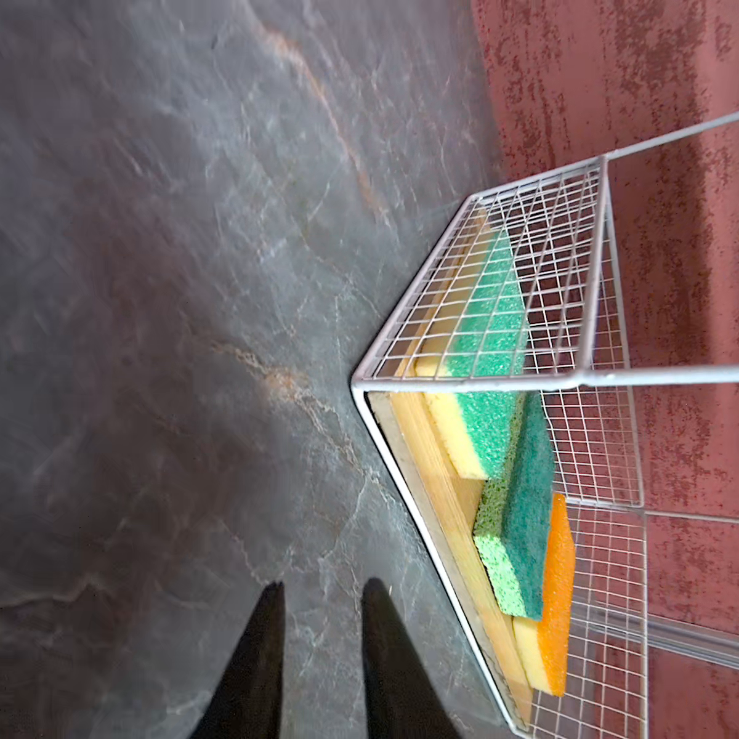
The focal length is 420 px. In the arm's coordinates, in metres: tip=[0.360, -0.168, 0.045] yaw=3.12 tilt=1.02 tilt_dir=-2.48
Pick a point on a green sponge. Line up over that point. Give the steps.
Green sponge: pixel (511, 529)
Going straight down, the gripper lands at: (218, 571)
Gap right in the image ≈ 0.162 m
Gap up in the image ≈ -0.016 m (measured in the arm's xy plane; from this camera angle, the point appears above the landing spot)
Image right, in the arm's axes = (cos(yaw), sin(yaw)) = (cos(3.12), sin(3.12)) = (-1.000, 0.022)
Image up, in the arm's axes = (-sin(yaw), cos(yaw)) = (-0.022, -1.000)
Move = gap right × image right + gap up × image up = 0.162 × (-1.000, 0.022) + (-0.016) × (-0.022, -1.000) = (-0.162, 0.020) m
Target = tip + move = (0.360, -0.168) + (-0.162, 0.020) = (0.198, -0.148) m
Distance to move = √((-0.162)² + 0.020²) = 0.163 m
Lined up before moving (within 0.02 m)? 0.163 ≥ 0.02, so no
